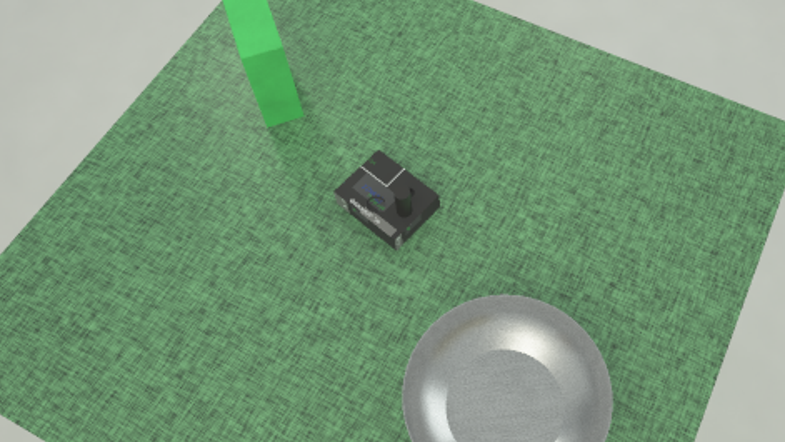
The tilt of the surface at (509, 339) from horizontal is 30 deg.
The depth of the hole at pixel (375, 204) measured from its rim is 7 mm.
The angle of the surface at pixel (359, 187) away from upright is 90 deg.
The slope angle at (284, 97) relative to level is 90 deg.
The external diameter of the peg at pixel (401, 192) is 19 mm.
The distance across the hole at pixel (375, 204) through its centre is 24 mm.
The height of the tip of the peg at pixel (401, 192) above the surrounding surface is 46 mm.
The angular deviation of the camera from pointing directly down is 28 deg.
